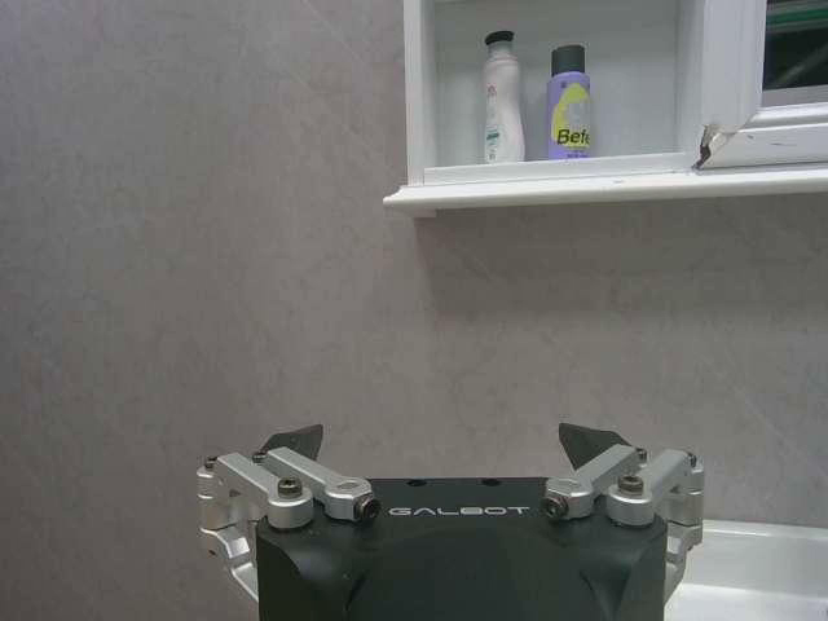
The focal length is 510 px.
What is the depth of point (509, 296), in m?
0.608
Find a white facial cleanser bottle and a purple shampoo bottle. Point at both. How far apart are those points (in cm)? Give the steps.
White facial cleanser bottle: at (503, 97), depth ≈ 54.8 cm
Purple shampoo bottle: at (569, 105), depth ≈ 52.2 cm
Difference across the image ≈ 6.6 cm
Depth difference = 54.8 − 52.2 = 2.6 cm
Distance = √(difference across the image² + depth difference²) = √(6.6² + 2.6²) = 7.1 cm
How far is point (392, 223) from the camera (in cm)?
63.3
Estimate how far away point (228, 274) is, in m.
0.699
